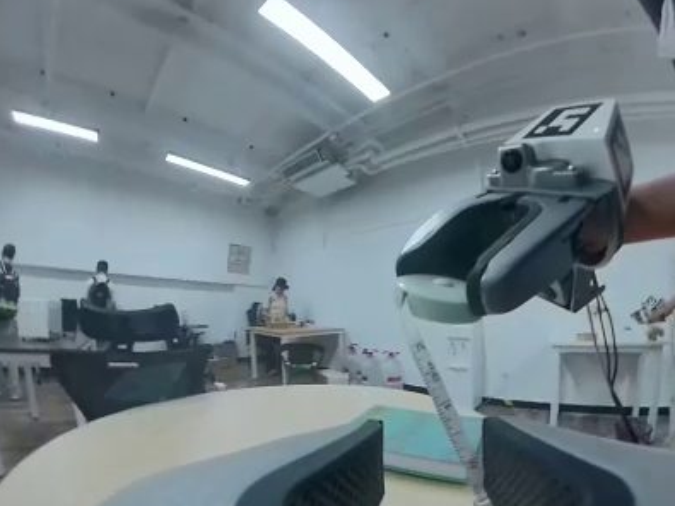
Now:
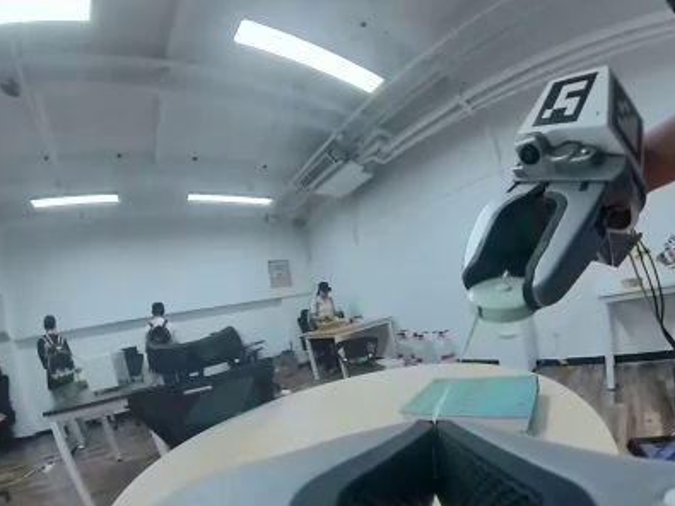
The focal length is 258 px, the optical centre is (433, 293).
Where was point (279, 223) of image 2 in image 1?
[251, 207]
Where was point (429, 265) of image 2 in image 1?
[392, 284]
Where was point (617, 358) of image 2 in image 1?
[562, 406]
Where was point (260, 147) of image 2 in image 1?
[252, 127]
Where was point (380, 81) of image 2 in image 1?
[386, 93]
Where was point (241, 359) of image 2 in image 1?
[180, 340]
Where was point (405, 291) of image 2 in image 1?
[363, 305]
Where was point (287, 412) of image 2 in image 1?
[218, 409]
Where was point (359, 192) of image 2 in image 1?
[338, 197]
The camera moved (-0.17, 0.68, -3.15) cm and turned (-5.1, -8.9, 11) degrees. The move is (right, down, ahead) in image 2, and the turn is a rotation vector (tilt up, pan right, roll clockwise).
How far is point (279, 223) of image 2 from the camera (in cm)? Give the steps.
Match in image 1: (251, 207)
Lens distortion: too large to triangulate
Depth by eye ≈ 486.7 cm
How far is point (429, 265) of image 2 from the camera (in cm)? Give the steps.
Match in image 1: (392, 284)
Lens distortion: small
Without the rotation = (392, 284) rotated by (5.1, 8.9, -11) degrees = (429, 265)
Disparity in x = 429 - 429 = 0 px, too small to triangulate
Depth by eye ≈ 341.4 cm
